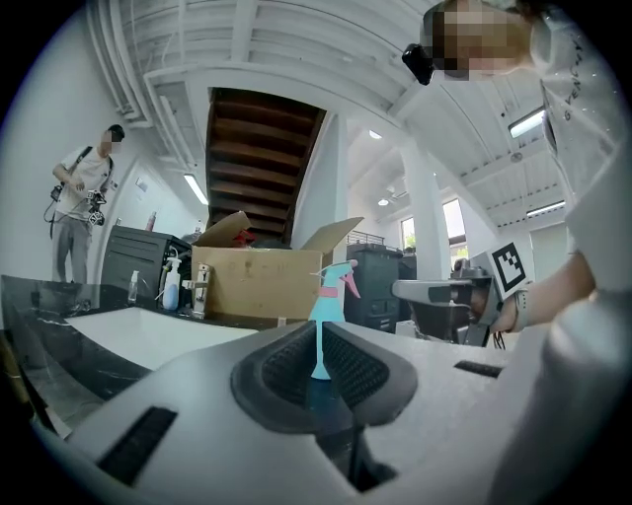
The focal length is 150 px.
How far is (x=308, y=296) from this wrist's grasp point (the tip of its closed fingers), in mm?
493

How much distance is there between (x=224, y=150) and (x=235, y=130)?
0.876ft

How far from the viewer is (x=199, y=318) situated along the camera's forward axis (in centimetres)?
37.7

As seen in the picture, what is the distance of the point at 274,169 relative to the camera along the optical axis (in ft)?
5.835

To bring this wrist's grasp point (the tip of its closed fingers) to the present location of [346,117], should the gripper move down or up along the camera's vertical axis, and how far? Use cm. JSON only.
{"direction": "up", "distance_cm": 144.1}

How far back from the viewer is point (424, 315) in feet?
0.620

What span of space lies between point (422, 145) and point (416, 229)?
1070mm

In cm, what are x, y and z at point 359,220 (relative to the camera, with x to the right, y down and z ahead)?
(19.4, -13.8, 67.1)

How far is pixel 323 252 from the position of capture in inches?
25.39

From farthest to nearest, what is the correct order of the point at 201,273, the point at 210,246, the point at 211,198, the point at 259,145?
the point at 211,198 > the point at 259,145 > the point at 210,246 > the point at 201,273

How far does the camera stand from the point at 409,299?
15.9cm

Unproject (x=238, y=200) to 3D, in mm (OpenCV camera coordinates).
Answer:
(-1194, -743, 2021)

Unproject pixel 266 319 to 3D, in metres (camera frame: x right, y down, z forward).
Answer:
(-0.195, 0.260, 0.514)

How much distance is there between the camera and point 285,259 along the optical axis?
0.557 m

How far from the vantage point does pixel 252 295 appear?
0.517 metres

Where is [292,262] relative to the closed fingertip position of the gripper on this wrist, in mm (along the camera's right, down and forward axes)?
(-105, -4, 455)

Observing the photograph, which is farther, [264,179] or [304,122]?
[264,179]

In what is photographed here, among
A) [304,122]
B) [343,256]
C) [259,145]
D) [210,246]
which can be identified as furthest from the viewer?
[259,145]

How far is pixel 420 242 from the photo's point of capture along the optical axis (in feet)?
3.897

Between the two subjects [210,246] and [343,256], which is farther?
[343,256]

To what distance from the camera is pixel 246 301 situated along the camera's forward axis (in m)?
0.511

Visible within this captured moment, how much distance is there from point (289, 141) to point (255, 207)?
42.13 inches

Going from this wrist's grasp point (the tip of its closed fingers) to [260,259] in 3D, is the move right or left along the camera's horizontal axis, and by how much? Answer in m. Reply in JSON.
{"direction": "left", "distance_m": 0.222}

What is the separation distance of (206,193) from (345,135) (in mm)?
1868

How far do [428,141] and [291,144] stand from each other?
5.939 feet

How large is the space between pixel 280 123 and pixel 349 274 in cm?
191.5
